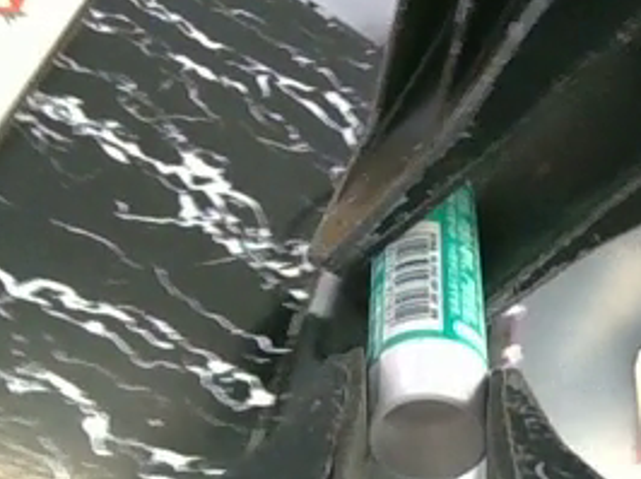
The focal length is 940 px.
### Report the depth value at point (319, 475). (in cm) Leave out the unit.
9.6

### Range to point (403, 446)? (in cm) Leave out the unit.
14.0

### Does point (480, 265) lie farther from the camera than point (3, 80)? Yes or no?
No.

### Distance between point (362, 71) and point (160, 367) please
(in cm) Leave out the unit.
35.9

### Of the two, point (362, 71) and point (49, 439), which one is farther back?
point (362, 71)

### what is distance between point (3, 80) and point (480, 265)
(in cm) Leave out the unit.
46.1

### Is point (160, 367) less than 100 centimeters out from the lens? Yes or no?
Yes.

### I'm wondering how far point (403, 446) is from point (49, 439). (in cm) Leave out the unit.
35.1

